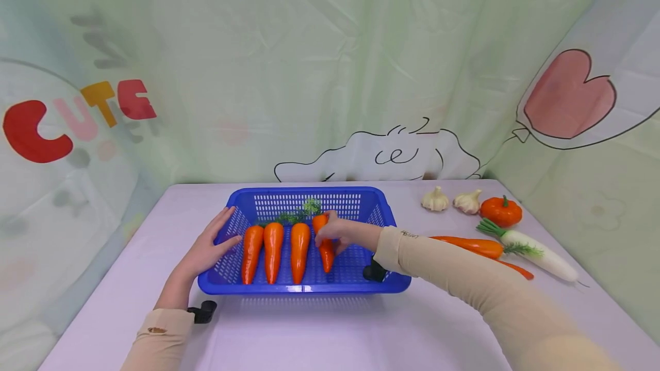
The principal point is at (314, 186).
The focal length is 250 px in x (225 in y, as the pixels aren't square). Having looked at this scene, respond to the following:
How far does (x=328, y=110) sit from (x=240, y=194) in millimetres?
293

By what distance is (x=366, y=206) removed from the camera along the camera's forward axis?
576 millimetres

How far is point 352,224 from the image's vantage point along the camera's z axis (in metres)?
0.403

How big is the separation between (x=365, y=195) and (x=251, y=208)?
272mm

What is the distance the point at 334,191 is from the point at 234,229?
237 millimetres

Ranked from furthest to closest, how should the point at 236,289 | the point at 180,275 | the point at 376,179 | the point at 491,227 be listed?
the point at 376,179 → the point at 491,227 → the point at 236,289 → the point at 180,275

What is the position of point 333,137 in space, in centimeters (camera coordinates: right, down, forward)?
(4.9, -13.9, 62.8)

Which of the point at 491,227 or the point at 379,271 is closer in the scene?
the point at 379,271

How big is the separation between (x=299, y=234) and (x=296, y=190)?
0.108 metres

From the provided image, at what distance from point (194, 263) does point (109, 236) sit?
0.281 m

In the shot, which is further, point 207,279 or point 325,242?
point 325,242

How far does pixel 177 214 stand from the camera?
65.7 cm

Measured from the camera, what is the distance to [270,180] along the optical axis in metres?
0.753

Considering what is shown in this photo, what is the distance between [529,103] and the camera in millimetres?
638

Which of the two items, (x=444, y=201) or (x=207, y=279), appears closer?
(x=207, y=279)

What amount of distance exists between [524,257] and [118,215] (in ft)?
2.860

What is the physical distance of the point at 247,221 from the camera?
584 mm

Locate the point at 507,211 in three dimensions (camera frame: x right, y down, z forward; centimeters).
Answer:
(45.4, 6.4, 58.1)

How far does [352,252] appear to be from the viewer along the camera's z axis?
1.784 feet

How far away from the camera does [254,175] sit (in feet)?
2.457

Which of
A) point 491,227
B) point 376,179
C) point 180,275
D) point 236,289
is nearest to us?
point 180,275

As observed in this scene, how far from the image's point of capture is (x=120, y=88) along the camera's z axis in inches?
21.20

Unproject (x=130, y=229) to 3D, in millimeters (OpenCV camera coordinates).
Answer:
(-440, 114, 590)
